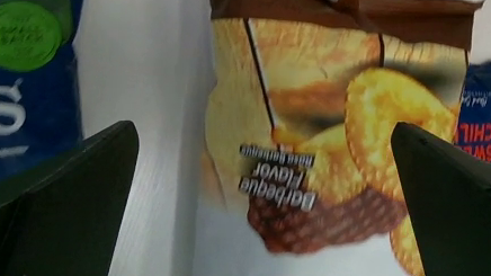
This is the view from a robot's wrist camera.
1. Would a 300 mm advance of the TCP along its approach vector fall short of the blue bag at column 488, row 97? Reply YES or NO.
NO.
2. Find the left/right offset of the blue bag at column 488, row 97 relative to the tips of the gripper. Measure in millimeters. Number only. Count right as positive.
170
